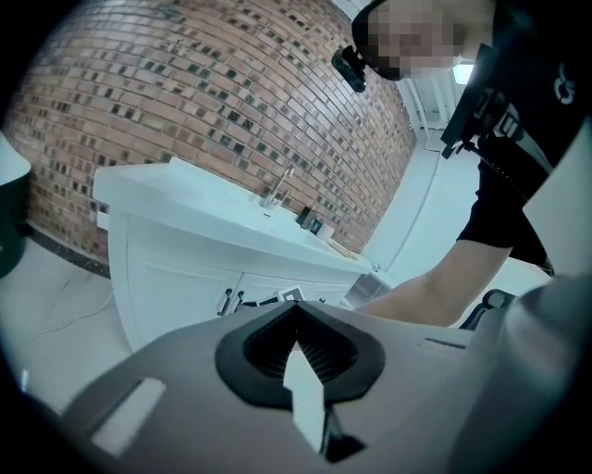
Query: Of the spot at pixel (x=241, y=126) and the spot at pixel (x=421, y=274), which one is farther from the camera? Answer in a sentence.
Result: The spot at pixel (x=421, y=274) is deeper.
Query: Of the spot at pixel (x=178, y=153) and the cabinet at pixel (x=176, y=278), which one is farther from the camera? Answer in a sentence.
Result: The spot at pixel (x=178, y=153) is deeper.
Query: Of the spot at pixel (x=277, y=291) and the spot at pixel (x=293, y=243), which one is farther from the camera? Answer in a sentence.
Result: The spot at pixel (x=277, y=291) is deeper.
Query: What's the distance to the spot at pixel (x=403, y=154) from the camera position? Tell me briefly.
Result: 50.2 inches from the camera.
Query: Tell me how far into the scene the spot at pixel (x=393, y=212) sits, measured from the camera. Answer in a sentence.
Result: It's about 57.5 inches away.
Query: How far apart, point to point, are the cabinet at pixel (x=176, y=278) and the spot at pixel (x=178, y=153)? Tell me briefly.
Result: Roughly 21.9 inches.
